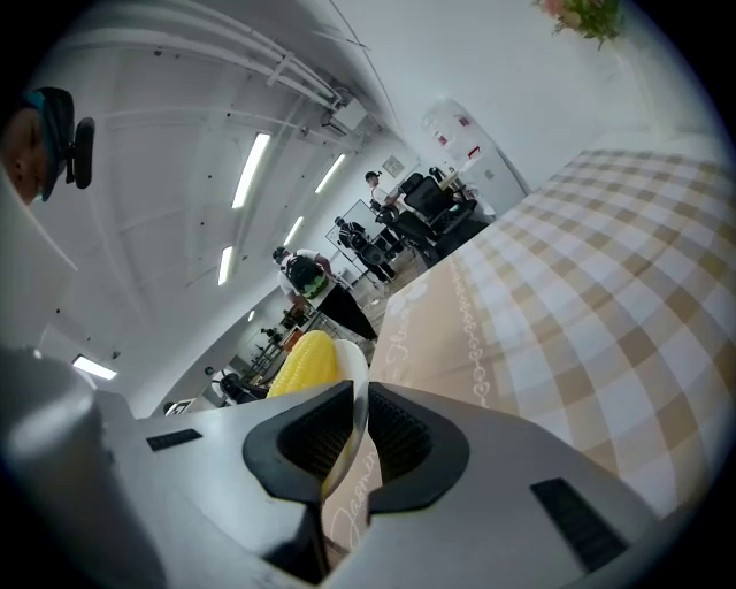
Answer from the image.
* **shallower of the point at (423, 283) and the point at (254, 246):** The point at (423, 283).
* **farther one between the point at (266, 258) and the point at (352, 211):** The point at (266, 258).
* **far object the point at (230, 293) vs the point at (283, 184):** The point at (230, 293).
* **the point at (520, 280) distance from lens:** 21 centimetres.
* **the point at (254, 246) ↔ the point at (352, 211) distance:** 195 centimetres.
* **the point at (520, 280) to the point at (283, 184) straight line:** 299 centimetres.
